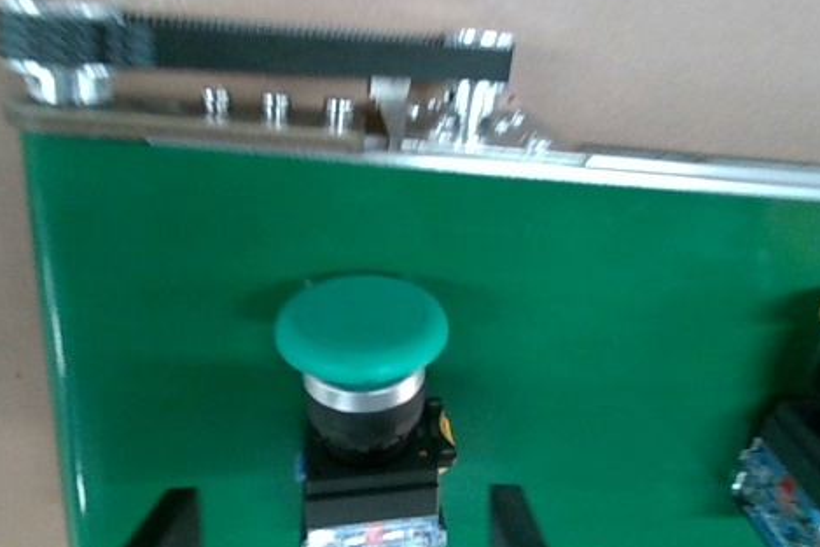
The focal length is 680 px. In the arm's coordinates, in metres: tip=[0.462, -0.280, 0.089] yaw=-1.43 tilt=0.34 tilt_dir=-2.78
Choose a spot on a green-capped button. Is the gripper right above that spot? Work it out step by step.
Green-capped button: at (364, 418)
Where the gripper would land: (345, 510)
Gap right in the image ≈ 0.006 m
Gap up in the image ≈ 0.024 m
Image right, in the arm's axes = (cos(yaw), sin(yaw)) = (cos(-1.43), sin(-1.43)) = (0.140, -0.990)
Image up, in the arm's axes = (-sin(yaw), cos(yaw)) = (0.990, 0.140)
Move = gap right × image right + gap up × image up = 0.006 × (0.140, -0.990) + 0.024 × (0.990, 0.140) = (0.025, -0.003) m
New position = tip + move = (0.462, -0.280) + (0.025, -0.003) = (0.487, -0.283) m
Distance to move = √(0.025² + (-0.003)²) = 0.025 m
Lined up (within 0.02 m)? 0.025 ≥ 0.02, so no
